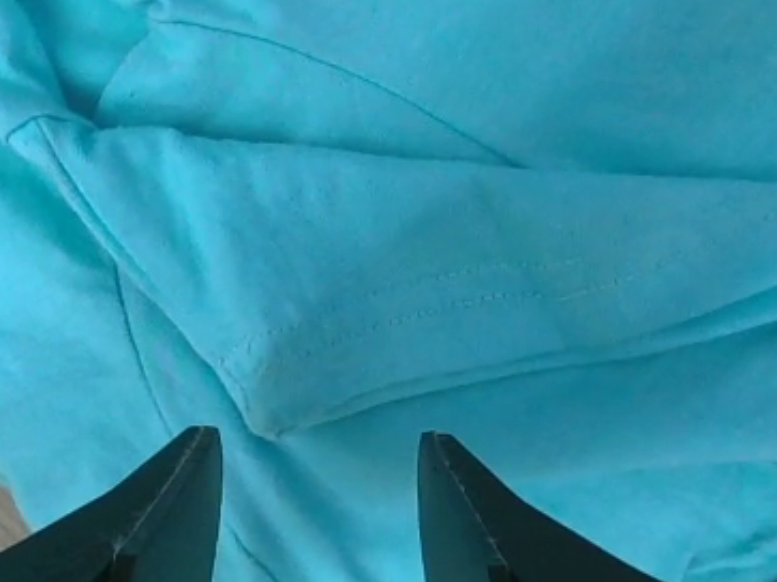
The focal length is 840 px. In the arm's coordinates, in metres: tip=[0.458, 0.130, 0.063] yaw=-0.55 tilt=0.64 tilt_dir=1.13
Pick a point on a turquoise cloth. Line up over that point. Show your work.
Turquoise cloth: at (553, 152)
Spot straight below the gripper: (326, 406)
Gap right in the image ≈ 0.045 m
Gap up in the image ≈ 0.052 m
Image right, in the arm's axes = (cos(yaw), sin(yaw)) = (cos(-0.55), sin(-0.55)) = (0.853, -0.523)
Image up, in the arm's axes = (-sin(yaw), cos(yaw)) = (0.523, 0.853)
Move = gap right × image right + gap up × image up = 0.045 × (0.853, -0.523) + 0.052 × (0.523, 0.853) = (0.066, 0.021) m
New position = tip + move = (0.458, 0.130) + (0.066, 0.021) = (0.524, 0.151) m
Distance to move = √(0.066² + 0.021²) = 0.069 m
Lined up before moving (within 0.02 m)? 0.069 ≥ 0.02, so no
